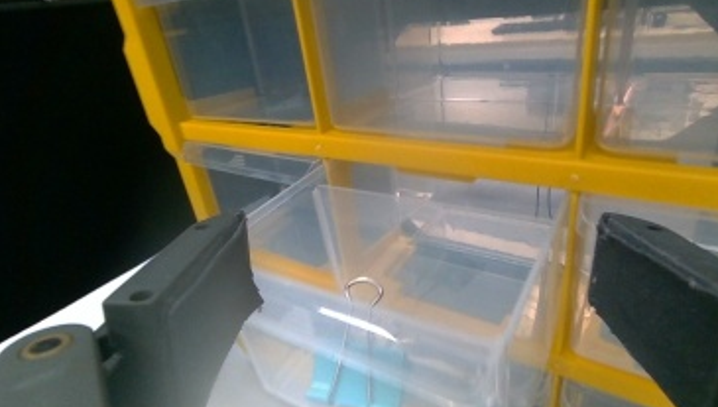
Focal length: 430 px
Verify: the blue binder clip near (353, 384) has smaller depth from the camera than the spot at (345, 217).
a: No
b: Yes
b
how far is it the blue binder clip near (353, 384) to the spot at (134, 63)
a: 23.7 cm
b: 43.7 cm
a
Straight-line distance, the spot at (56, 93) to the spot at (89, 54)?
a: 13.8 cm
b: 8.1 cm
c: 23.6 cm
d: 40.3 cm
a
